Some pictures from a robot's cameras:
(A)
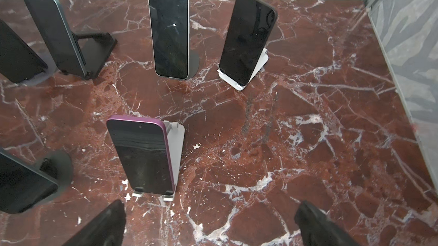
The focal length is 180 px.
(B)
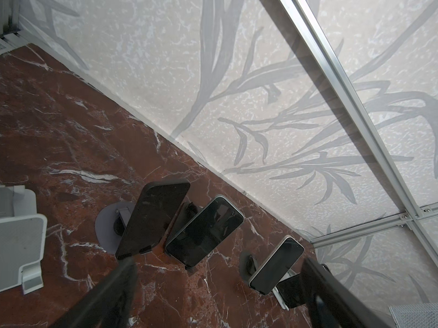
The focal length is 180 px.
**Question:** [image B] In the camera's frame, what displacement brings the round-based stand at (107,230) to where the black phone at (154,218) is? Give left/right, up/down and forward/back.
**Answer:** 3.7 in to the right, 1.2 in up and 1.6 in back

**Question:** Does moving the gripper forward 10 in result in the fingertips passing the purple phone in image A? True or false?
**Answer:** true

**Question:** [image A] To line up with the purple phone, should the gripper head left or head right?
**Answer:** left

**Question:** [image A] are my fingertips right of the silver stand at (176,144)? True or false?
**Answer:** true

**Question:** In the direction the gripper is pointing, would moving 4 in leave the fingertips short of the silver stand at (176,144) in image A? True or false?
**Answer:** true

